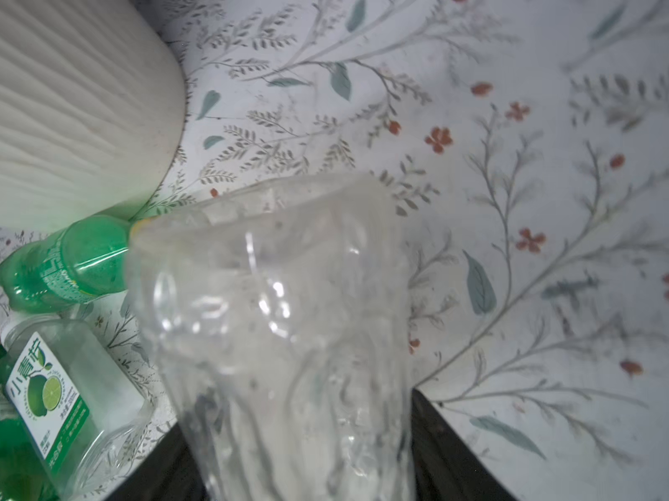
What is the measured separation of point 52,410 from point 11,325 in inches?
3.61

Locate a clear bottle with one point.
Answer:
(287, 312)

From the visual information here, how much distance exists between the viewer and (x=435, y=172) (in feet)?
0.617

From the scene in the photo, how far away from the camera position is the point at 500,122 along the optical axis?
182 millimetres

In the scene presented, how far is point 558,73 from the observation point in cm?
17.7

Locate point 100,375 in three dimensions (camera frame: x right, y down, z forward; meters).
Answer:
(-0.182, 0.092, 0.208)

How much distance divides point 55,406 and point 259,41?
1.062ft

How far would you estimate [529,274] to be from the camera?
165 mm

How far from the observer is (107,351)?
241mm

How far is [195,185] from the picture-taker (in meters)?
0.245

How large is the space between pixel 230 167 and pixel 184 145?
63 millimetres

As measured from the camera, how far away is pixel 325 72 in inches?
8.85

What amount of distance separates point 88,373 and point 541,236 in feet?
1.056

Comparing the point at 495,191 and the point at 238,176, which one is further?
the point at 238,176

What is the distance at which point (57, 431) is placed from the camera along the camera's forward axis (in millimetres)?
188

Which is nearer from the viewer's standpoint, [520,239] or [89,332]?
[520,239]

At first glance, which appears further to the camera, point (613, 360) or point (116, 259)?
point (116, 259)

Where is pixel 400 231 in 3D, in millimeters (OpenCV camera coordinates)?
(42, -12, 188)
